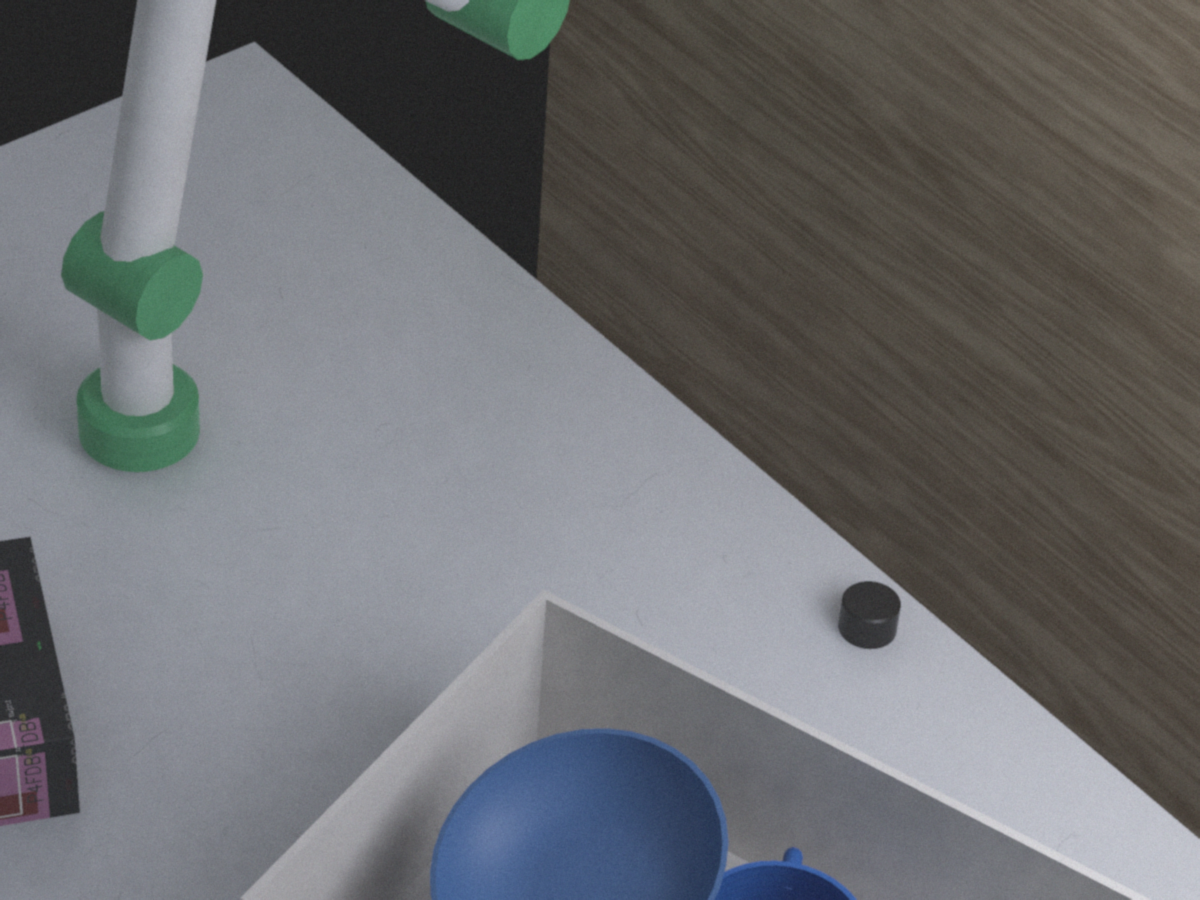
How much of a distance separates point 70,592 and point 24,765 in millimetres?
179

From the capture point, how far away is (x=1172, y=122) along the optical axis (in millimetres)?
2077

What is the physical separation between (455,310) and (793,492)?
48.7 cm

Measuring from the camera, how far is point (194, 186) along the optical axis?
2.242m

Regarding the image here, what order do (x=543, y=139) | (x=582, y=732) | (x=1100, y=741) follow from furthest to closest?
(x=543, y=139) → (x=1100, y=741) → (x=582, y=732)

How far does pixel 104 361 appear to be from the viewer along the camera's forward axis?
2009 mm

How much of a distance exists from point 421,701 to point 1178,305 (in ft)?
1.836

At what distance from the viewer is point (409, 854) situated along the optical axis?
180.0cm

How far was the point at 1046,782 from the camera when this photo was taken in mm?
1900

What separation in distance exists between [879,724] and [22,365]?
1.895 ft

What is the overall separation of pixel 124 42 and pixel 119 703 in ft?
5.688

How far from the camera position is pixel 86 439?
2037mm

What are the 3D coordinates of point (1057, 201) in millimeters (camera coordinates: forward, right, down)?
(2193, 291, -158)

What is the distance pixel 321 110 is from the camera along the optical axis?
7.577 feet

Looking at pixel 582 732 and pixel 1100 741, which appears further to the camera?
pixel 1100 741

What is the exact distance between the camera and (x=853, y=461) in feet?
8.187

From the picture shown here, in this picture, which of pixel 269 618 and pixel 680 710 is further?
pixel 269 618

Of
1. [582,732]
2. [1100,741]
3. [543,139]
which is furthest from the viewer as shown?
[543,139]

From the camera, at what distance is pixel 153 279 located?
6.383ft

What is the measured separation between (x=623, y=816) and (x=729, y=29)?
2.704 feet

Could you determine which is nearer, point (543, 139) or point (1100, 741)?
point (1100, 741)

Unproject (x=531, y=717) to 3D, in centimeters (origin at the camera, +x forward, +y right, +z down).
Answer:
(186.7, -3.7, 14.5)

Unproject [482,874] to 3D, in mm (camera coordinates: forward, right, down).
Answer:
(1721, -59, 212)
